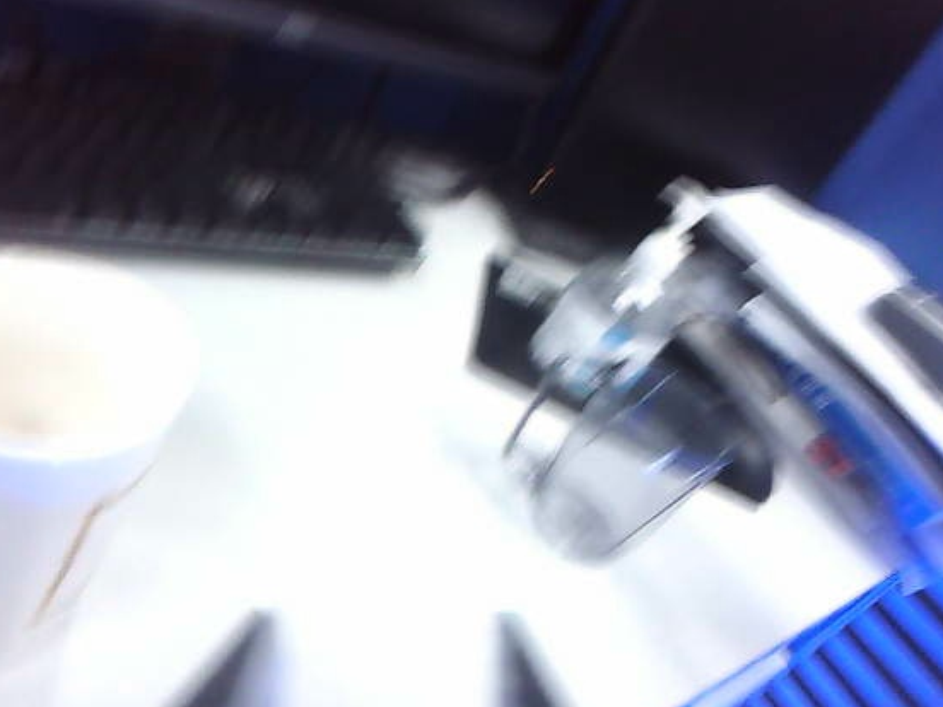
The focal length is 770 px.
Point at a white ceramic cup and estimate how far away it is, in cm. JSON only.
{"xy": [17, 449], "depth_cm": 19.7}
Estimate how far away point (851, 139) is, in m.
0.860
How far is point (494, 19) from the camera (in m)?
0.645
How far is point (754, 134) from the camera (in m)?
0.813
